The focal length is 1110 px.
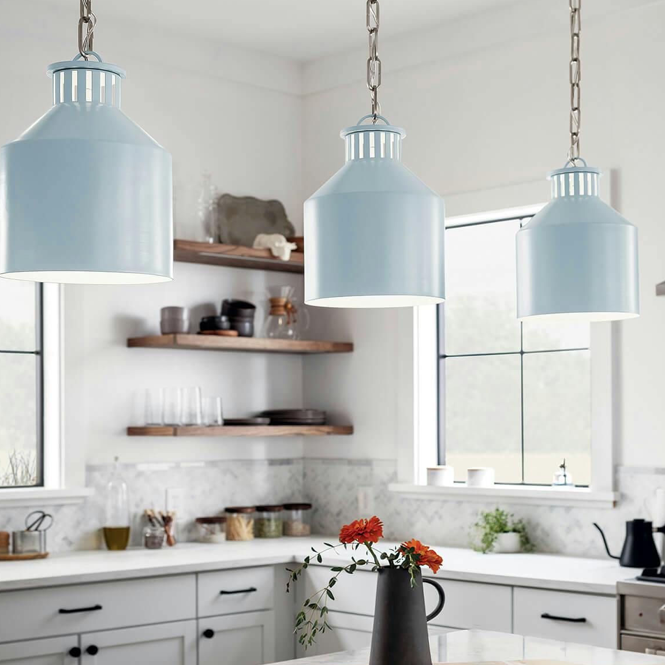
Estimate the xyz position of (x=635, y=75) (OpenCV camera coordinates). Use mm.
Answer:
(1156, -978, 4283)

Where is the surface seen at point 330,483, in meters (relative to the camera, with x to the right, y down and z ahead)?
(-0.01, 0.73, 5.34)

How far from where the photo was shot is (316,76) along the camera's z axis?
5.45m

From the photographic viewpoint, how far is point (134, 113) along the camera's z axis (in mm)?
4819

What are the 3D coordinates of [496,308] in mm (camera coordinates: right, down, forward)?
(770, -112, 5230)

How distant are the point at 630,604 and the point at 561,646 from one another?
982 mm

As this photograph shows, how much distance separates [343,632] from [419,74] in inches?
97.6

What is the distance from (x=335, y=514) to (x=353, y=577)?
1036 mm

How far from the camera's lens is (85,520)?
179 inches

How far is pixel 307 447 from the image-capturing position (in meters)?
5.48

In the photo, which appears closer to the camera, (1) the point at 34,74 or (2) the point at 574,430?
(1) the point at 34,74

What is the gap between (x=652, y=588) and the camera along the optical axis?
3502mm

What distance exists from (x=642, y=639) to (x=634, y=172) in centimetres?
176

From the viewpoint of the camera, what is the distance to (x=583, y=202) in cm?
216

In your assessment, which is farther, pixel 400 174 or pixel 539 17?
pixel 539 17

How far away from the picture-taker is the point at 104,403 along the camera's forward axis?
4.68 m

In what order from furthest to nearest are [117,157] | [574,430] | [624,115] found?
1. [574,430]
2. [624,115]
3. [117,157]

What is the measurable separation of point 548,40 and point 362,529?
9.66 ft

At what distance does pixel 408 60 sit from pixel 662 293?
8.07 feet

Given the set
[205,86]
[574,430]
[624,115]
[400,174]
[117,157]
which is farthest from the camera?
[574,430]

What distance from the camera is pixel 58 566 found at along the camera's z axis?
3.96m

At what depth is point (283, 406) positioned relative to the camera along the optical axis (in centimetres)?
542
